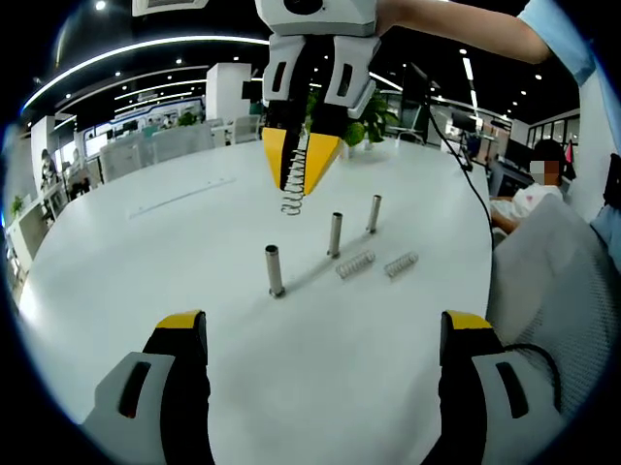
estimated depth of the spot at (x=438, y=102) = 4344 mm
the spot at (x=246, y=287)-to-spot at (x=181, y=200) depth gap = 184 mm
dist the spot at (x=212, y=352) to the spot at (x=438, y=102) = 6610 mm
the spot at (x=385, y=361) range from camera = 138 mm
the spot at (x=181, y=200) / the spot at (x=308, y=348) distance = 416 mm
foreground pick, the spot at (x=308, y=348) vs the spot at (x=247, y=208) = the spot at (x=308, y=348)
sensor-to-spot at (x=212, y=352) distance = 135 mm
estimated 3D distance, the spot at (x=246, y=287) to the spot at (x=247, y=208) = 190 mm
